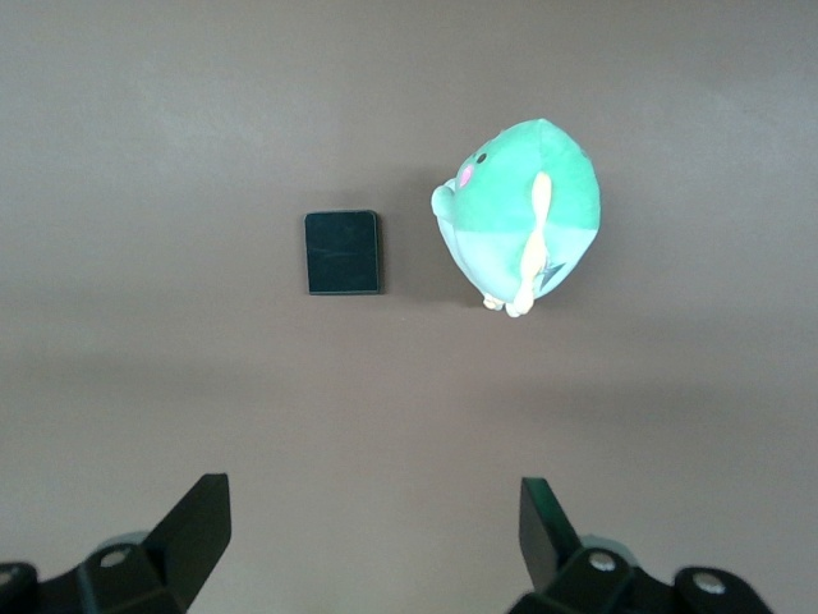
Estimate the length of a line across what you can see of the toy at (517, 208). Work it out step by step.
True span ≈ 10.6 cm
Edge pixels: (470, 156), (572, 270)
Span in the image = √((572 - 470)² + (270 - 156)²) = 153 px
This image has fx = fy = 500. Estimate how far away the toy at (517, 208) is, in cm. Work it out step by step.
Distance from the camera = focal length · true span / span in the image = 500 · 10.6 / 153 = 34.6 cm
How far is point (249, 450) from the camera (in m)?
0.563
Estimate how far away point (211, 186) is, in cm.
50.2
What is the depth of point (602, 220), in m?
0.490
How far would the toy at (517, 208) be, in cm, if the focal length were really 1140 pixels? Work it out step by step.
Distance from the camera = focal length · true span / span in the image = 1140 · 10.6 / 153 = 79.0 cm
